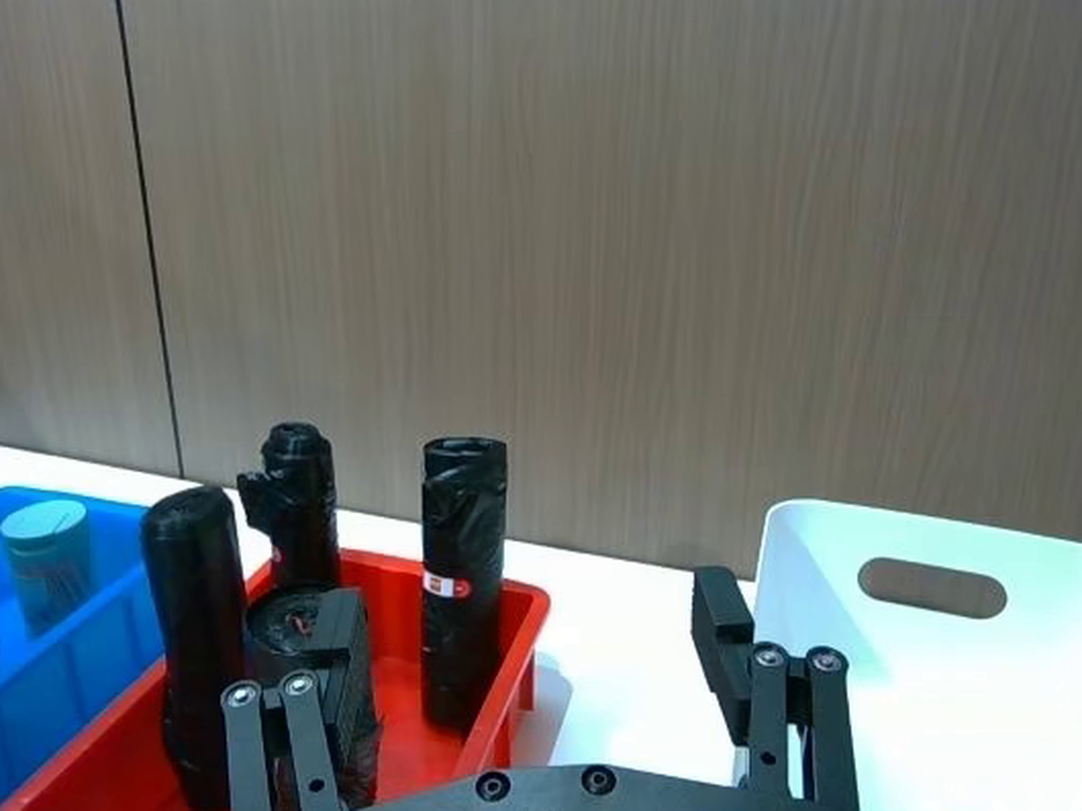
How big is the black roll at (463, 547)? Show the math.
True size ≈ 16.6 cm
Opposite edges: (461, 730), (465, 438)
Apparent size = √((465 − 461)² + (730 − 438)²) = 292 px
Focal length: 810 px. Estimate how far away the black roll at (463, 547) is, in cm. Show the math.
Depth = focal length × true size / apparent size = 810 × 16.6 / 292 = 46.0 cm
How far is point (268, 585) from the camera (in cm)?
47.8
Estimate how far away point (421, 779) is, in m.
0.424
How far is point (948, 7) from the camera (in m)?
0.452
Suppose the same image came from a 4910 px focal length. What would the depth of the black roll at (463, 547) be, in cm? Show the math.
Depth = focal length × true size / apparent size = 4910 × 16.6 / 292 = 279.1 cm
